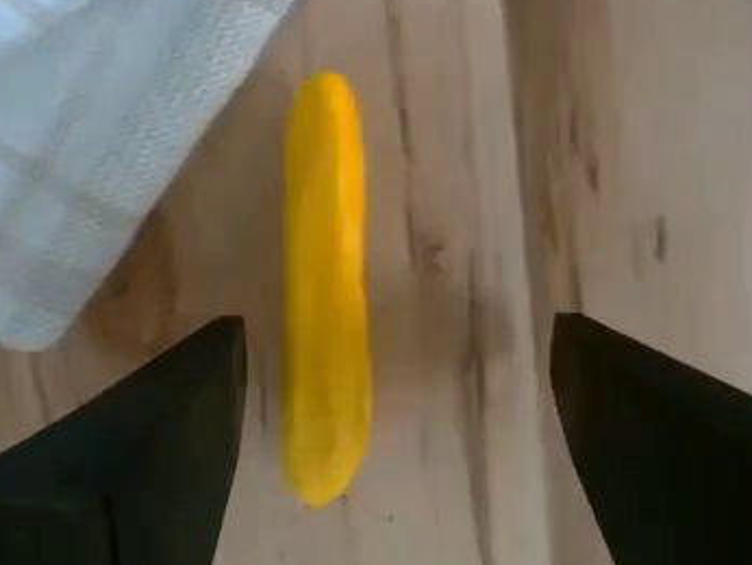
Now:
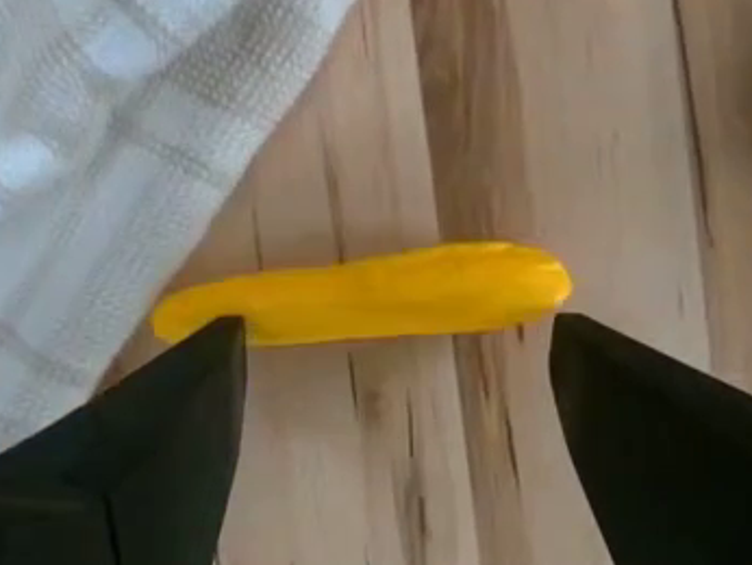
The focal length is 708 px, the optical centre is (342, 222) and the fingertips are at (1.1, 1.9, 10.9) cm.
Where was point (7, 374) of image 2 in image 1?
[43, 215]
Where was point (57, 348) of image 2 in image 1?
[96, 186]
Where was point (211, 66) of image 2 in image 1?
out of view
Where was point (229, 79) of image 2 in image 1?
out of view
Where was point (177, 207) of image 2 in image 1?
[224, 31]
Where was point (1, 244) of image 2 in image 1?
[31, 68]
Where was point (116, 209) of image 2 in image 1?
[157, 31]
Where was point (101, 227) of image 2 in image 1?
[141, 50]
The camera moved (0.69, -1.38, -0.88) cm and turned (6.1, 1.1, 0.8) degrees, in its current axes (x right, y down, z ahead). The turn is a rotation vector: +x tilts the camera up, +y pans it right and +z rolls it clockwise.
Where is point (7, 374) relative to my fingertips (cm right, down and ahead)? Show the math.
Match in image 1: (43, 215)
Lens distortion: small
With the camera's turn undone = (43, 215) rotated by (-6.1, -1.1, -0.8) degrees = (26, 295)
Shift in y = 295 - 374 = -79 px
Pixels from centre = 295 - 222 = 73 px
Depth = (focal length · move down - pixels from centre · move ahead) / shift = (708 · (-1.38) - 73 · (-0.88)) / (-79) = (-977.04 - (-64.24)) / (-79) = -912.8 / (-79) = 11.6 cm
Right of the camera = (x - centre x) · depth / focal length = (7 - 342) · 11.6 / 708 = -5.5 cm
Down from the camera = (y - centre y) · depth / focal length = (374 - 222) · 11.6 / 708 = 2.5 cm
Offset = (right, down, depth) - fingertips = (-5.5, 2.5, 11.6) - (1.1, 1.9, 10.9) = (-6.6, 0.6, 0.7) cm
Would closing now pinch that exact spot? no
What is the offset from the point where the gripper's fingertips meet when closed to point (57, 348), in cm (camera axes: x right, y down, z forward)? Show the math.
Match in image 1: (96, 186)
Lens distortion: small
With the camera's turn undone = (96, 186) rotated by (-6.1, -1.1, -0.8) degrees = (81, 265)
Shift in y = 265 - 348 = -83 px
Pixels from centre = 265 - 222 = 43 px
Depth = (focal length · move down - pixels from centre · move ahead) / shift = (708 · (-1.38) - 43 · (-0.88)) / (-83) = (-977.04 - (-37.84)) / (-83) = -939.2 / (-83) = 11.3 cm
Right of the camera = (x - centre x) · depth / focal length = (57 - 342) · 11.3 / 708 = -4.5 cm
Down from the camera = (y - centre y) · depth / focal length = (348 - 222) · 11.3 / 708 = 2.0 cm
Offset = (right, down, depth) - fingertips = (-4.5, 2.0, 11.3) - (1.1, 1.9, 10.9) = (-5.6, 0.1, 0.4) cm
Would closing now pinch that exact spot? no
